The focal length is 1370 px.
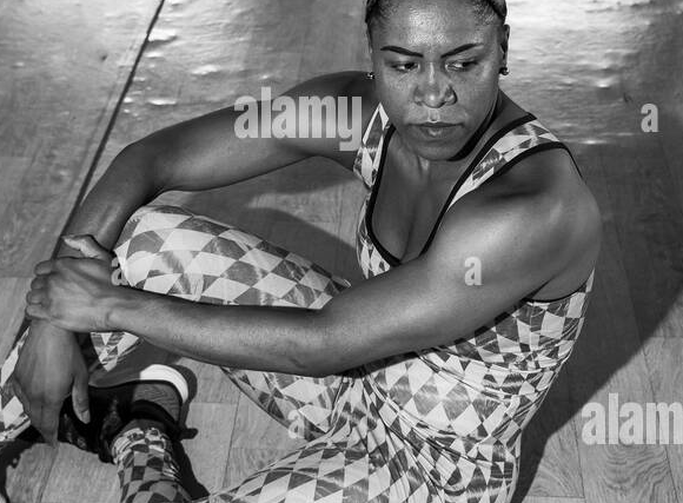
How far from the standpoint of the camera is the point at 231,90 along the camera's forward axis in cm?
338

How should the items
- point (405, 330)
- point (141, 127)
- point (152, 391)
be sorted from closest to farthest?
point (405, 330)
point (152, 391)
point (141, 127)

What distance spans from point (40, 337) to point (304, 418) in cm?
43

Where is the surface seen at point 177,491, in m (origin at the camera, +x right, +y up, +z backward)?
(-0.23, -0.34, -1.94)

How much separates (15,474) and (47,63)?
1.57m

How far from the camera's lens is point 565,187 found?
1.61 m

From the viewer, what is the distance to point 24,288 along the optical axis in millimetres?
2633

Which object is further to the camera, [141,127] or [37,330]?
[141,127]

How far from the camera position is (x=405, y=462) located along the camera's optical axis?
1.79 meters

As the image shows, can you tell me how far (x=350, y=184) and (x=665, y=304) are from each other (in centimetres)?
74

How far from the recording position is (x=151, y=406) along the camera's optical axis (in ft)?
7.16

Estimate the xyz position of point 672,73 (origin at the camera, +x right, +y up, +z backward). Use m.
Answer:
(0.83, 0.45, -3.44)

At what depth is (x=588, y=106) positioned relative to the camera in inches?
130

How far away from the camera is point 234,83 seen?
11.2ft

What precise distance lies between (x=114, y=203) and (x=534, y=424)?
827mm

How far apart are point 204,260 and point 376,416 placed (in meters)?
0.33

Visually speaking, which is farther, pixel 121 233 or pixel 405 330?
pixel 121 233

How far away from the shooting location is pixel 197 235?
1.95m

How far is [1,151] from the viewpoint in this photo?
3096 mm

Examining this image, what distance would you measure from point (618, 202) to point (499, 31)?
4.36ft

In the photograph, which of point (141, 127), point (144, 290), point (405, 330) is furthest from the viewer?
point (141, 127)

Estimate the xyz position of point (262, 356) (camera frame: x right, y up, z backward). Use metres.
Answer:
(-0.09, -0.12, -1.63)

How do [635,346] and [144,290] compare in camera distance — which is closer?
[144,290]
